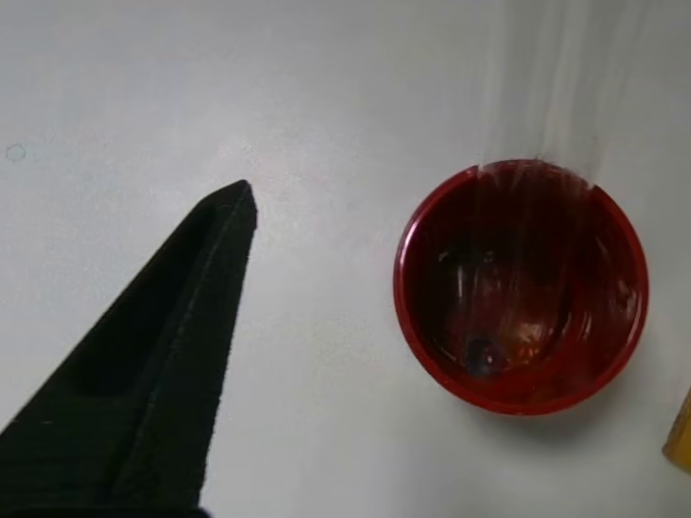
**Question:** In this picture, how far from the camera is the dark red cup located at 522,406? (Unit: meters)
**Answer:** About 0.199 m

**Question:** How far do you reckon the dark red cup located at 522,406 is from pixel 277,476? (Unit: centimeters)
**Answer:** About 13.2 cm

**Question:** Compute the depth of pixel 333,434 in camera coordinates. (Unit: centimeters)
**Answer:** About 28.8 cm

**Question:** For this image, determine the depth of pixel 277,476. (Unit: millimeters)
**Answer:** About 288 mm

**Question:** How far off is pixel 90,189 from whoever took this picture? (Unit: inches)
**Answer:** About 12.4 in

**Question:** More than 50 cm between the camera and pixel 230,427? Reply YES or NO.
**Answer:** NO

